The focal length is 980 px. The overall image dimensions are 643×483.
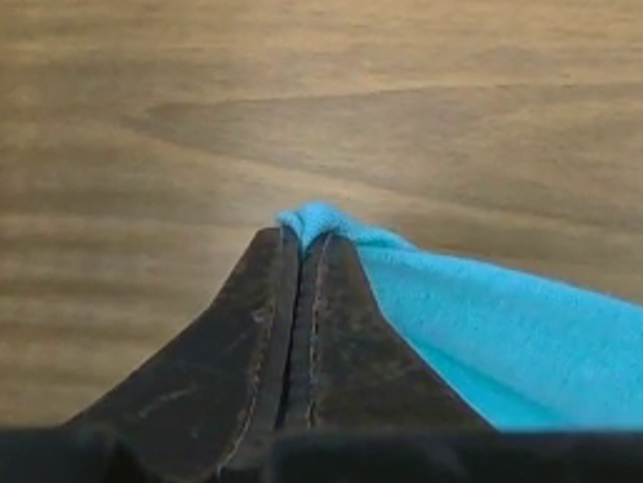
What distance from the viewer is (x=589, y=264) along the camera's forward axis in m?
0.22

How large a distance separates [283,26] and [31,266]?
0.274 feet

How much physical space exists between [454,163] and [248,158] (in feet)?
0.16

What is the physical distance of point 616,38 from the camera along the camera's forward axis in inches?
8.62

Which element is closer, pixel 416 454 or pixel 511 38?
pixel 416 454

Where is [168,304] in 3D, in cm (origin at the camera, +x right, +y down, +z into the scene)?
(-3.6, 1.4, 23.3)

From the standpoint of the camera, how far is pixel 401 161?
0.741 feet

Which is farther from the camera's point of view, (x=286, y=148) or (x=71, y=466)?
(x=286, y=148)

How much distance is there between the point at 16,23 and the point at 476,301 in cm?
13.0

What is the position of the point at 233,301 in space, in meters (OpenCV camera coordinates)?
(-0.010, 0.007, 0.113)

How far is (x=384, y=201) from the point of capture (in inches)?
8.90

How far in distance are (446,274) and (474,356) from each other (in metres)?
0.02

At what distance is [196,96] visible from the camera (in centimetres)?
23.3

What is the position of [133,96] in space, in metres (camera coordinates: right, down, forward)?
(-0.045, -0.035, 0.235)

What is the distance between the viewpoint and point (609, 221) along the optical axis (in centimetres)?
21.9

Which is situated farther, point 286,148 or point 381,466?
point 286,148

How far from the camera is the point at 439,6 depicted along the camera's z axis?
0.23 meters

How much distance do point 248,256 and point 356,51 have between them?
10.8 centimetres

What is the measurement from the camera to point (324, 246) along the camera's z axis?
0.14 meters

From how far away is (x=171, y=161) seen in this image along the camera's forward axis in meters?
0.23
